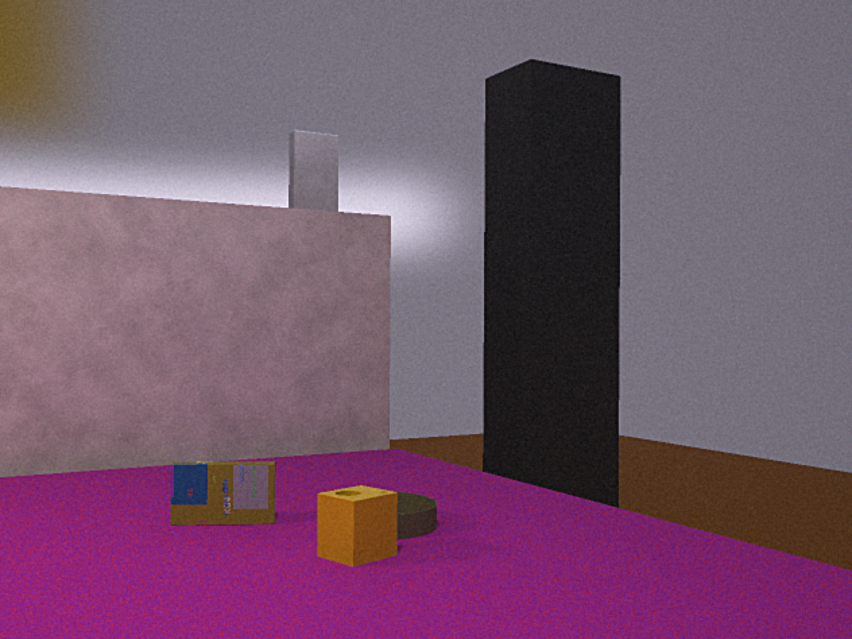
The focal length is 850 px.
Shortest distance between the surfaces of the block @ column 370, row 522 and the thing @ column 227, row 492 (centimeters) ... 14.4
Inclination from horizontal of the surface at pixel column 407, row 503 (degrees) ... 89
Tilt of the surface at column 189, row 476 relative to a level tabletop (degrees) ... 90
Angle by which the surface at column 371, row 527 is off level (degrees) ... 90
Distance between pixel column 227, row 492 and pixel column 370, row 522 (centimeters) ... 23.8
